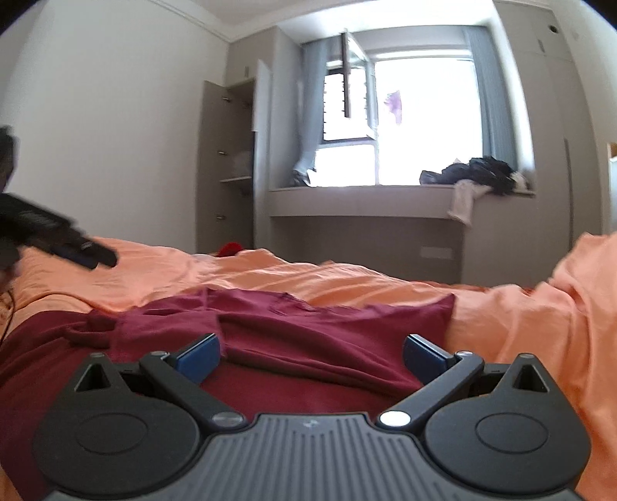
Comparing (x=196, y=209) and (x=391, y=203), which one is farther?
(x=196, y=209)

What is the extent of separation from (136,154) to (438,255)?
7.625 ft

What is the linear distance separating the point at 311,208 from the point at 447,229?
1.04 metres

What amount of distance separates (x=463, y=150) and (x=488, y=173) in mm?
863

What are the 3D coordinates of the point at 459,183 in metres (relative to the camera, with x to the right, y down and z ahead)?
(0.859, -0.509, 1.447)

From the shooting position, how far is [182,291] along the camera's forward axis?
548 mm

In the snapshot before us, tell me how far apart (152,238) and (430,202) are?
1.85 meters

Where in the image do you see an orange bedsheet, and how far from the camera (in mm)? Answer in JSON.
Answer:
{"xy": [347, 285], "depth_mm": 573}

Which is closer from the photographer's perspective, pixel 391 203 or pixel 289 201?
pixel 391 203

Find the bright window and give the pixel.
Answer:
(420, 123)

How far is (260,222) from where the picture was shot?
196.9 centimetres

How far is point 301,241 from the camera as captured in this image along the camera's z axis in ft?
8.16

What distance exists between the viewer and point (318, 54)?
2.14 meters

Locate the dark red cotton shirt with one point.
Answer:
(309,328)

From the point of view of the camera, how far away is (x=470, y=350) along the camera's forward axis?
0.25m

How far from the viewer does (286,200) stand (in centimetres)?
200.3

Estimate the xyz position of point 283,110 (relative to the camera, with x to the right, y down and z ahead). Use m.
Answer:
(-0.231, -1.319, 2.087)

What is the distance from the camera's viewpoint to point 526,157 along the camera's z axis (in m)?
1.35

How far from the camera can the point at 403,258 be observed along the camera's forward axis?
85.59 inches
